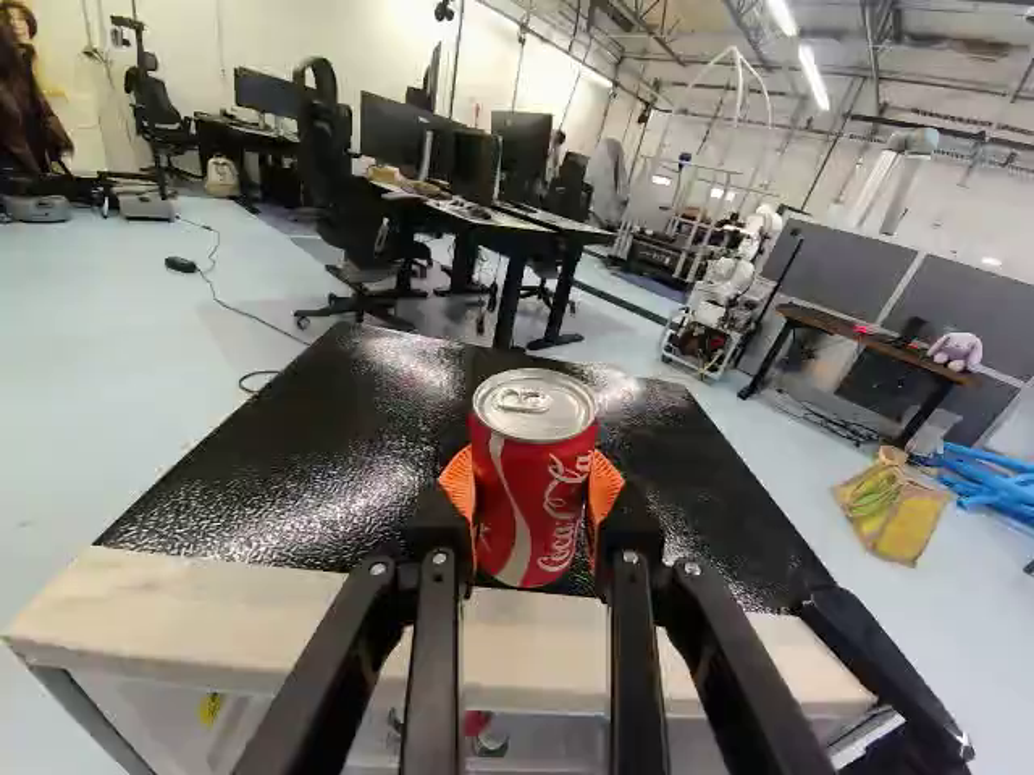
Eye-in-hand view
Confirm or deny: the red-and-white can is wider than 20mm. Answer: yes
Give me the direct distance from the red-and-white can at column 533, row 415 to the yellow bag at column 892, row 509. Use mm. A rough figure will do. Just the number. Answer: 2086
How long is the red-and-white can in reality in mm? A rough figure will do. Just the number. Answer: 118
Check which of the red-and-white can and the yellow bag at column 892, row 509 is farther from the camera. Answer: yellow bag
